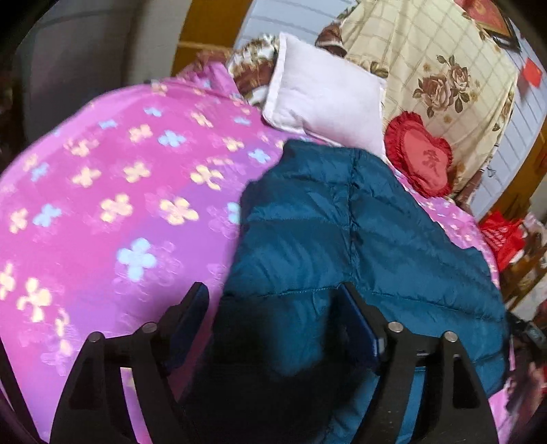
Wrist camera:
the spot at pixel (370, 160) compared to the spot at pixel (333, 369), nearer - the spot at pixel (333, 369)
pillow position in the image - (324, 99)
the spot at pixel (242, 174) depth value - 28.2 centimeters
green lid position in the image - not in view
